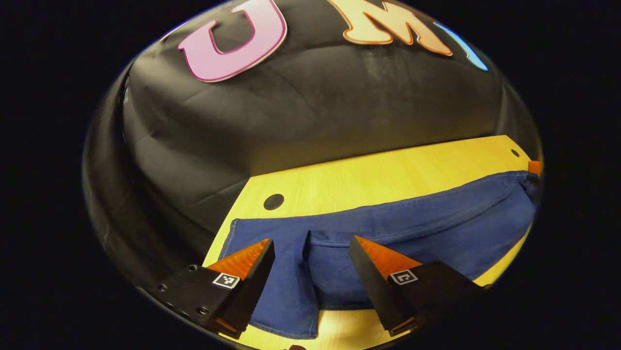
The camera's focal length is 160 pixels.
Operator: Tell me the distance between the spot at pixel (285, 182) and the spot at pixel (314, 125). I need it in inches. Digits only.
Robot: 7.2
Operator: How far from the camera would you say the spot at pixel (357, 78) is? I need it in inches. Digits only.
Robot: 10.0
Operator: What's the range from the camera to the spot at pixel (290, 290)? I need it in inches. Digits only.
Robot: 6.5
